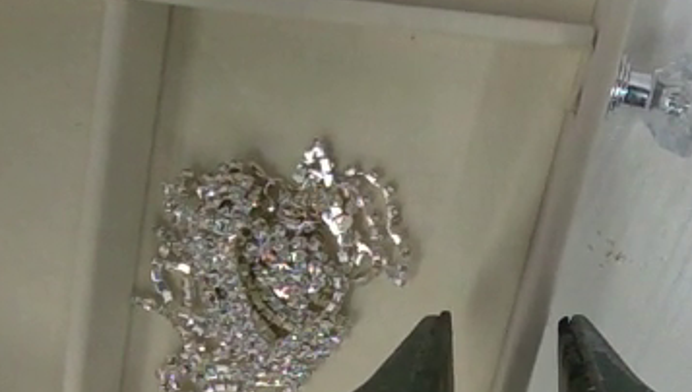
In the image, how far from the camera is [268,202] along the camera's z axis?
173 mm

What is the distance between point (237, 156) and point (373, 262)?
3.4cm

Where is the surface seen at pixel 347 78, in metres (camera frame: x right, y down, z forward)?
(0.001, -0.022, 0.165)

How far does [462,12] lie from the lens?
0.487 feet

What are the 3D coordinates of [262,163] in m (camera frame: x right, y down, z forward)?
(-0.016, -0.006, 0.173)

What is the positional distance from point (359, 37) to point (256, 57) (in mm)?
20

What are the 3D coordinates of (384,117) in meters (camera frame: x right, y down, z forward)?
(0.008, -0.015, 0.165)

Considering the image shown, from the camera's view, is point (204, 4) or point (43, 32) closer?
point (204, 4)

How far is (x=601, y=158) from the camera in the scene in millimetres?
157

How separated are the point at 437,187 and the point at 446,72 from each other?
0.022 meters

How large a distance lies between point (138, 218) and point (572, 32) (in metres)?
0.093

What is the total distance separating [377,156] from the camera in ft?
0.547

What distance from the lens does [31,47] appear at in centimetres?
17.8

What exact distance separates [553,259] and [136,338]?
9.0 cm

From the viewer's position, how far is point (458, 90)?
0.160 metres

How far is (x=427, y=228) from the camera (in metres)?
0.167

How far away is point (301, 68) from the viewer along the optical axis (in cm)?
16.7

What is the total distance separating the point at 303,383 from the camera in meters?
0.180
